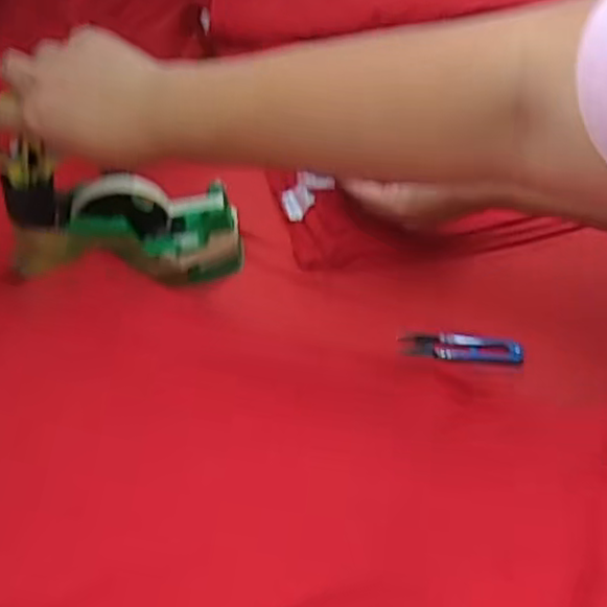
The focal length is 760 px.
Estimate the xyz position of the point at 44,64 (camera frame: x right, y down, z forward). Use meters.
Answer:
(-0.169, -0.157, 0.494)

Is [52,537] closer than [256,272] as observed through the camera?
Yes

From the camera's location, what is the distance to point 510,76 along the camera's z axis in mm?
330

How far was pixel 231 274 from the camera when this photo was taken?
70.1 cm

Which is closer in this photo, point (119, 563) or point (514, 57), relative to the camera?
point (514, 57)

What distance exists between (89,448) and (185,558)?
0.107 m

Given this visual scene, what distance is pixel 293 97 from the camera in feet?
1.339

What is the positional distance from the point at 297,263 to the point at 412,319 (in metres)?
0.117

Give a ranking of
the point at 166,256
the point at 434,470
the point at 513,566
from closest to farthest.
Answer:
1. the point at 513,566
2. the point at 434,470
3. the point at 166,256

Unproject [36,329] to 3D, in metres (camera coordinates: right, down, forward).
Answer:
(-0.209, 0.019, 0.610)

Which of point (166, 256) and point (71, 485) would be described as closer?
point (71, 485)

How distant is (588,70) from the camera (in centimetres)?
28.5

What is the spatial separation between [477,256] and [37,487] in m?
0.423

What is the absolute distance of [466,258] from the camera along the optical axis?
714 mm

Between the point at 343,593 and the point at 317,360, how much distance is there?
17.8 cm

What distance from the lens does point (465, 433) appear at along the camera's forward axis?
1.834ft

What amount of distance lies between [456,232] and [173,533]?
1.246ft

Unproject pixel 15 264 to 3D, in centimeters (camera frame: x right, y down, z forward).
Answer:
(-24.2, -3.4, 65.2)

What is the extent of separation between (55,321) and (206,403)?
15.0 cm

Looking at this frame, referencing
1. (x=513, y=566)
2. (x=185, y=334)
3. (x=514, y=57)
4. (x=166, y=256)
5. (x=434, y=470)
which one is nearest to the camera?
(x=514, y=57)

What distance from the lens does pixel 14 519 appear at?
0.525 metres

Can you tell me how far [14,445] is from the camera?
1.825 feet

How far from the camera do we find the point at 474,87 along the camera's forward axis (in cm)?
34.1
